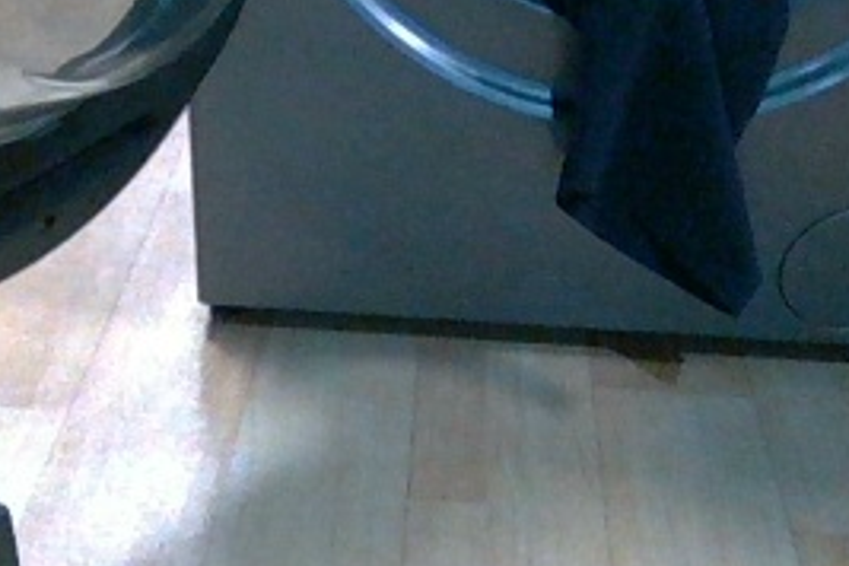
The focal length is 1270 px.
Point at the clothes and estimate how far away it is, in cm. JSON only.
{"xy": [662, 71], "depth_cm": 85.7}
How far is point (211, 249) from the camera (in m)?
1.01
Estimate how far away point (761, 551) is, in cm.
87.4
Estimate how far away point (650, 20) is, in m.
0.85
